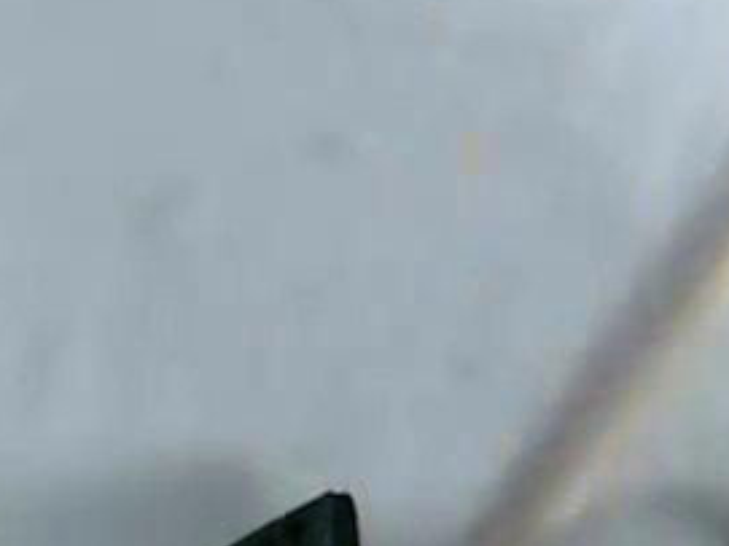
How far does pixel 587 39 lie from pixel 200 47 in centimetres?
4.4

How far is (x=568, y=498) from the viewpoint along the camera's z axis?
141 millimetres

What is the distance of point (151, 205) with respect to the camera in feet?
0.481

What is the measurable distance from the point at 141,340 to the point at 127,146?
23 mm

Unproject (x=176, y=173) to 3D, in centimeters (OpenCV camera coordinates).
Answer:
(-2.2, -1.2, 14.6)

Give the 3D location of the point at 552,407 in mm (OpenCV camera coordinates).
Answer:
(22, 16, 140)

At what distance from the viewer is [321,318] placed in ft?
0.473

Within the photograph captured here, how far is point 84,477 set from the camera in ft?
0.493

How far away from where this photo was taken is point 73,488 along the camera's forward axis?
0.151m

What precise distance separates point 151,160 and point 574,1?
0.052 metres

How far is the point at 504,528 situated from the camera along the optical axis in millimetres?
143

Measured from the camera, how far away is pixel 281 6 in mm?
141

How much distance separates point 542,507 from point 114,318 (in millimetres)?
56

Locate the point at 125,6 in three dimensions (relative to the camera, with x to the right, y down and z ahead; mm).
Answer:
(-27, -30, 144)

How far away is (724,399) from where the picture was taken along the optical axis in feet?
0.450

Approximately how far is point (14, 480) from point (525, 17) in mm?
83

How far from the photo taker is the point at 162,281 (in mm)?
147
